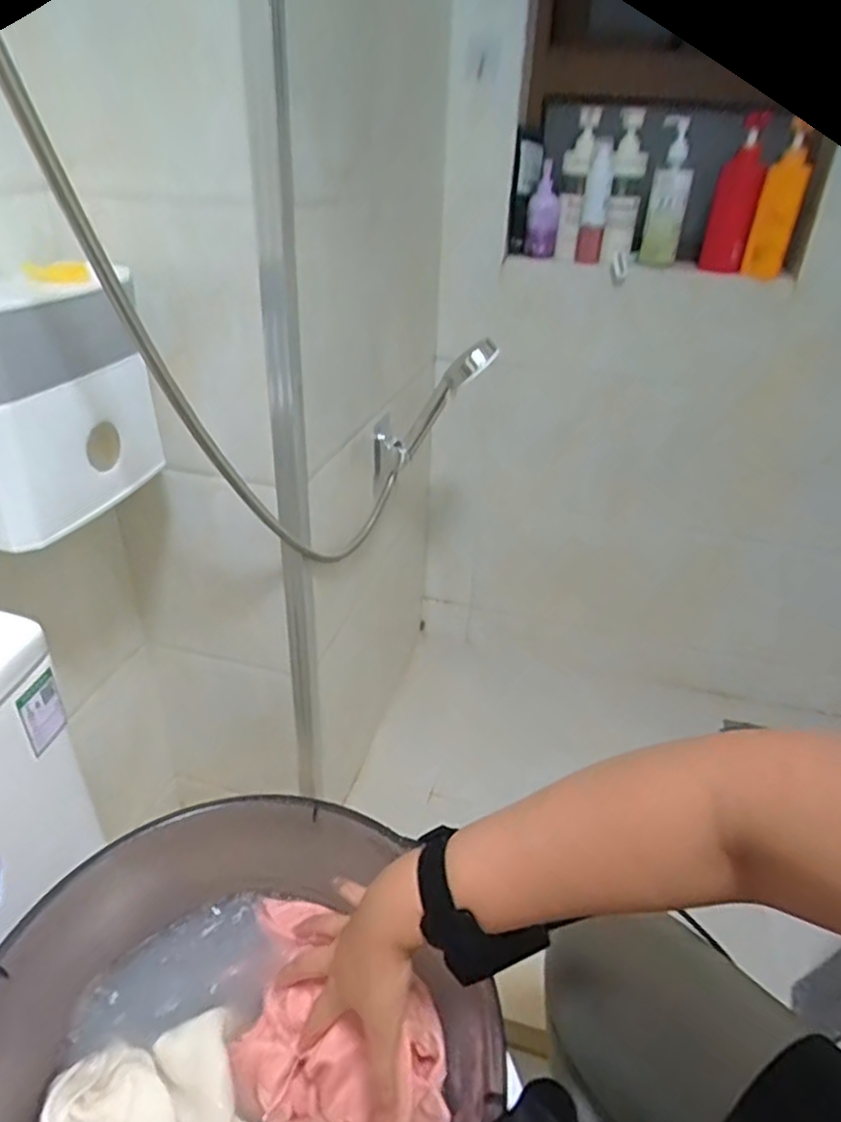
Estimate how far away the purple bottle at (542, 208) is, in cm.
139.9
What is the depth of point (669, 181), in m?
1.364
